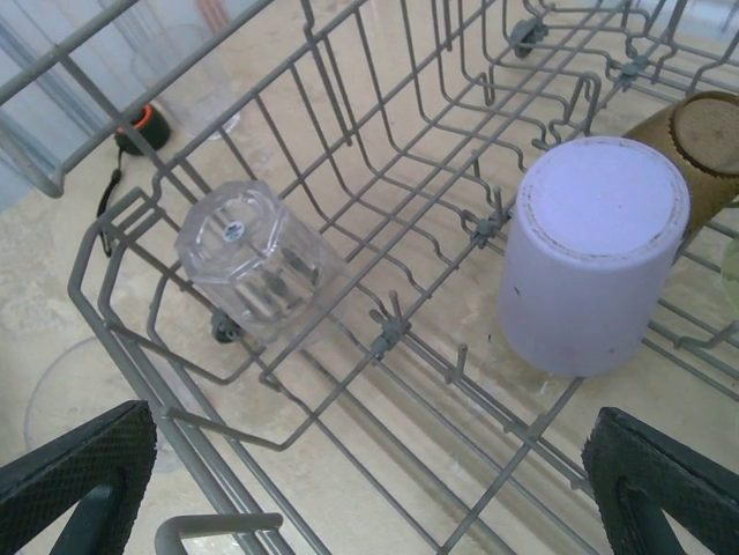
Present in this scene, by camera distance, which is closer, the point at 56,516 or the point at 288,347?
the point at 56,516

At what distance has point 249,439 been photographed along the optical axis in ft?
0.805

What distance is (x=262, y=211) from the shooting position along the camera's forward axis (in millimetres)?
250

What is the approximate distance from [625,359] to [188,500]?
30.1 cm

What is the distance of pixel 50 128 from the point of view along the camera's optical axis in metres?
0.567

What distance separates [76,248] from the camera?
47.0 centimetres

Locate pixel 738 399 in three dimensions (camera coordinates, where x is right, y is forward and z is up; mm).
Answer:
(223, 271, -75)

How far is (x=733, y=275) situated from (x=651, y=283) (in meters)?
0.127

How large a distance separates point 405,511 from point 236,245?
183mm

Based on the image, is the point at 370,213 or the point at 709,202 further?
the point at 370,213

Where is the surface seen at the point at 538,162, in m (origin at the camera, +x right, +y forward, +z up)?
(0.072, 0.189, 0.047)

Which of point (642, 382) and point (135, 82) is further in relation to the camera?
point (135, 82)

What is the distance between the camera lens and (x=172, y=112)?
47.8cm

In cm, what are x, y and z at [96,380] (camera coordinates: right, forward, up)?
(-22.9, 38.3, -9.0)

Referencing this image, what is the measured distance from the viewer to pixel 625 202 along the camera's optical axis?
16.9 cm

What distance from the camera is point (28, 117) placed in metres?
0.545

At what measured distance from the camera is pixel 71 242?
47.5 centimetres

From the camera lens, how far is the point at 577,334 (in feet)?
0.709

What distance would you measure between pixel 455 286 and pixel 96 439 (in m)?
0.300

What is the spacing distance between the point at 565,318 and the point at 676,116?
0.119 meters

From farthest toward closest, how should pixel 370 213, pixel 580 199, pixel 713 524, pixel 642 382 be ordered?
1. pixel 370 213
2. pixel 642 382
3. pixel 580 199
4. pixel 713 524

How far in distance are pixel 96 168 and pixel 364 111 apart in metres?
0.321

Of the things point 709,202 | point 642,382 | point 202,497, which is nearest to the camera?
point 709,202
